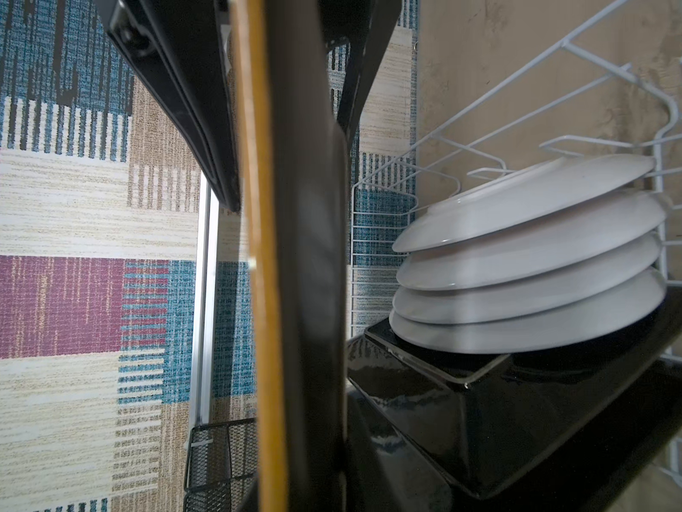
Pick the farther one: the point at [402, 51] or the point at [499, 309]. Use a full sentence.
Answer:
Of the point at [402, 51] and the point at [499, 309], the one sitting further away is the point at [402, 51].
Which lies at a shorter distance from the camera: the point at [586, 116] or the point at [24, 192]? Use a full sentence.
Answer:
In the comparison between the point at [586, 116] and the point at [24, 192], the closer to the camera is the point at [586, 116].
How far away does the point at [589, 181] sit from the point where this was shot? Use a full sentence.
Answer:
From the look of it, the point at [589, 181] is 186mm from the camera.
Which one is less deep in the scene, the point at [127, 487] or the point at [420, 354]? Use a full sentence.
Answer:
For the point at [127, 487] versus the point at [420, 354], closer to the camera is the point at [420, 354].
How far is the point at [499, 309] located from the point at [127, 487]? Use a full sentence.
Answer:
The 3D distance between the point at [499, 309] and the point at [127, 487] comes to 574mm.
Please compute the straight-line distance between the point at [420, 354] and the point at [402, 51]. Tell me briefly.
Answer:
Straight-line distance, the point at [420, 354] to the point at [402, 51]: 603mm.
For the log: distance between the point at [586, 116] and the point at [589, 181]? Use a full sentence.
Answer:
As the crow flies, the point at [586, 116] to the point at [589, 181] is 162mm.
